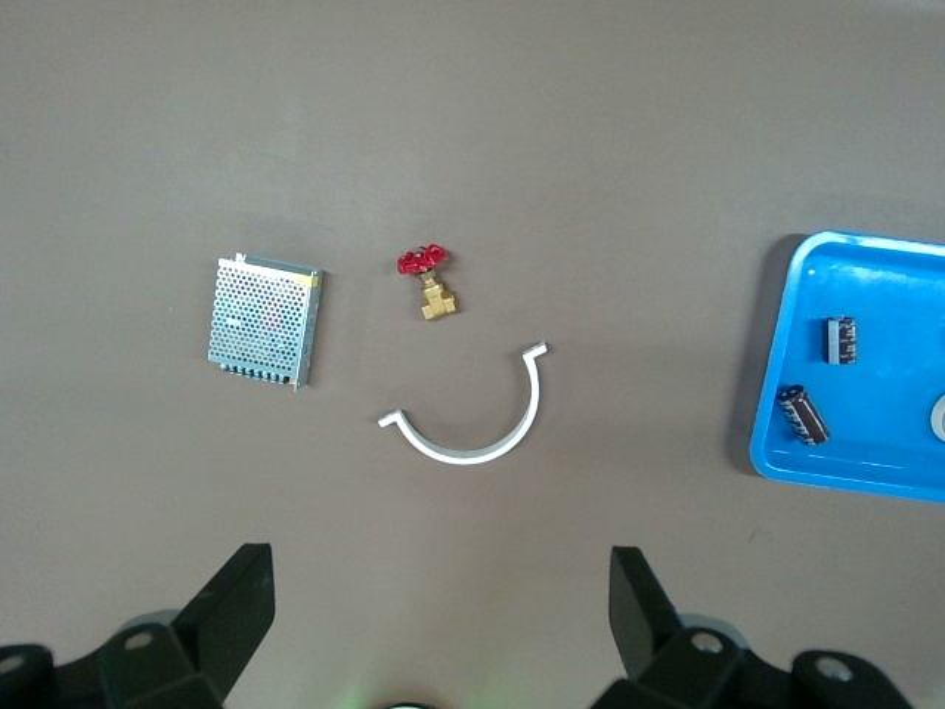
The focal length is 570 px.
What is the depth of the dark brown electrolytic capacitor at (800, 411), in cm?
59.6
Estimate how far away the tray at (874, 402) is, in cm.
59.0
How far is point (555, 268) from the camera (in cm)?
61.2
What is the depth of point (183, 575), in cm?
69.1
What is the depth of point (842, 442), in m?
0.63
